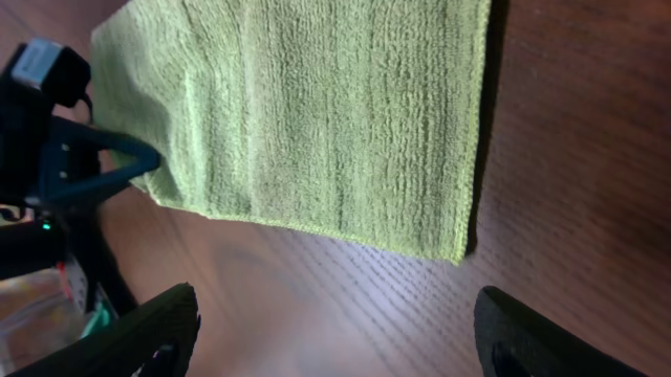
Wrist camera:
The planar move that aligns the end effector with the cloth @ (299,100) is 18 mm to the left and 38 mm up.
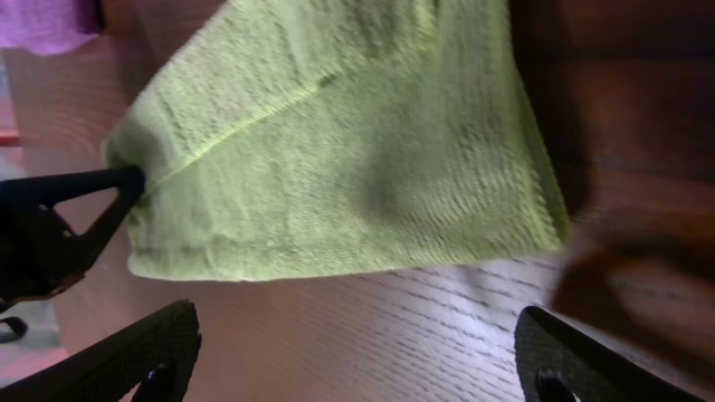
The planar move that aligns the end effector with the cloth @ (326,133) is 10 mm to the left and 38 mm up.
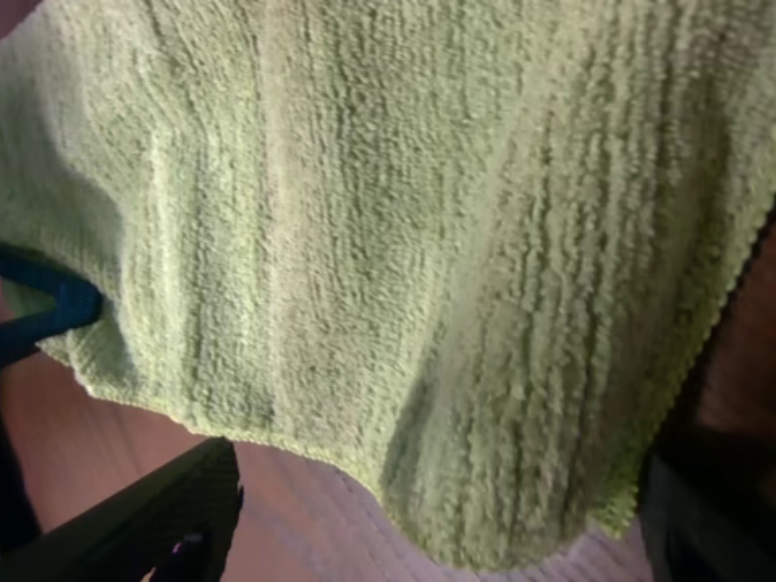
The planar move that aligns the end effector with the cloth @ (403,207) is 8 mm to the left and 38 mm up.
